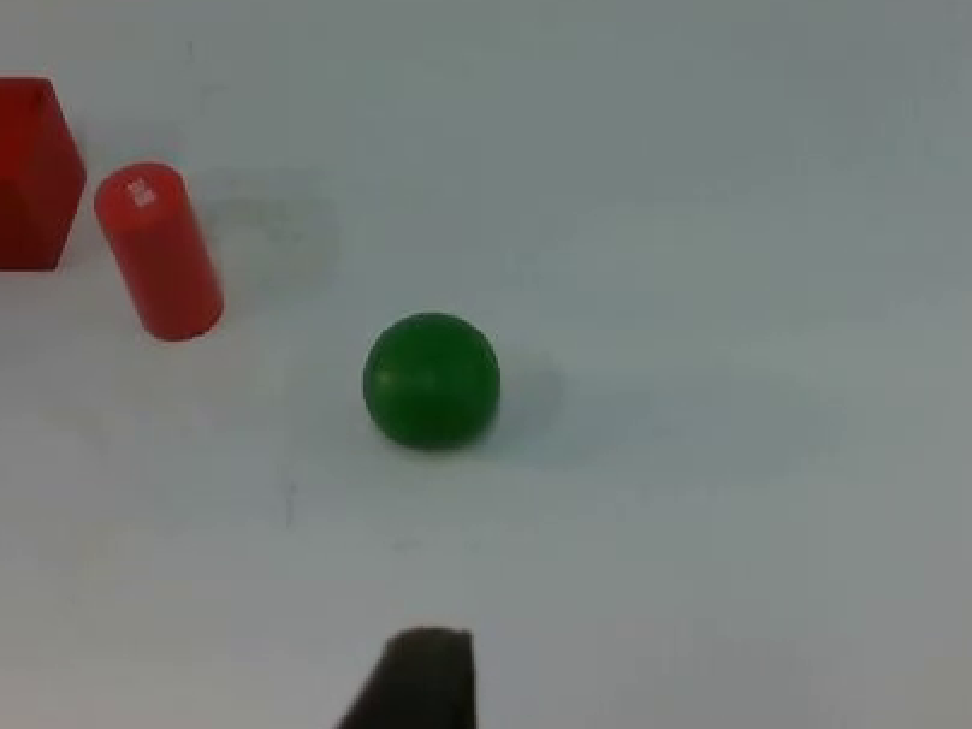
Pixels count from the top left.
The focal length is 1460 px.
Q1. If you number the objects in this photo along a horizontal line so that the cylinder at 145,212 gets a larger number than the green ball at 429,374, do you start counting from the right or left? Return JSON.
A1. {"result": "right"}

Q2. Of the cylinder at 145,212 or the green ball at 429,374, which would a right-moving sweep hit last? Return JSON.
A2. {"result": "the green ball"}

